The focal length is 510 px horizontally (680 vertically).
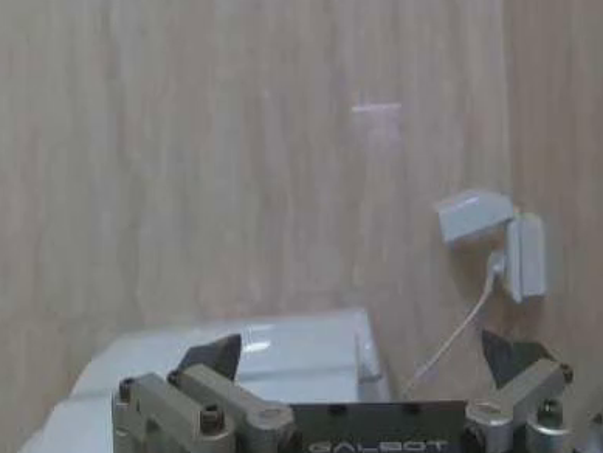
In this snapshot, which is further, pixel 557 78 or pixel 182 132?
pixel 182 132

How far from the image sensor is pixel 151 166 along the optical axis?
36.80 inches

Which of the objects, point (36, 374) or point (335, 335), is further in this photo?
point (36, 374)

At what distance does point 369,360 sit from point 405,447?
0.61m

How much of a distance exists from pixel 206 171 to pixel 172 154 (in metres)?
0.07

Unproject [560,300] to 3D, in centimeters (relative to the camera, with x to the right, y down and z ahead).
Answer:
(36.8, 7.9, 68.6)

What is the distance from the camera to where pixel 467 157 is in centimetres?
88.0

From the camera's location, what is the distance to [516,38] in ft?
2.56

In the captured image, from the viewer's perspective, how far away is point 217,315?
0.94m

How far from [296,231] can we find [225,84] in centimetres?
23.7

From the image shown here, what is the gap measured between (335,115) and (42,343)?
24.32 inches

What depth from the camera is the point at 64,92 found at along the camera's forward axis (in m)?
0.94

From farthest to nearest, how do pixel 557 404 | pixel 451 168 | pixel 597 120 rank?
1. pixel 451 168
2. pixel 597 120
3. pixel 557 404

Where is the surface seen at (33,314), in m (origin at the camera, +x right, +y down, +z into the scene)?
(-0.488, 0.119, 0.962)

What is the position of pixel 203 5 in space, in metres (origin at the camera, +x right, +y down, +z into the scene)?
(-0.174, -0.297, 0.903)

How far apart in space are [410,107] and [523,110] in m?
0.20

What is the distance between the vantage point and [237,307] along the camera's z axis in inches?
36.86

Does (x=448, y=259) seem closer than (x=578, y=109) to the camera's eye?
No

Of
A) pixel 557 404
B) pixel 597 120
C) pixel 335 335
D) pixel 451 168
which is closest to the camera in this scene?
pixel 557 404

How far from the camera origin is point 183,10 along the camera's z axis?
90.7cm

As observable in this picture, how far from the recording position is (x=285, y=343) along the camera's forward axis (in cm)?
68.7

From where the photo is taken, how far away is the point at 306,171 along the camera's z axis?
0.91 metres

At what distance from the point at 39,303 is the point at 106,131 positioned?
266 mm
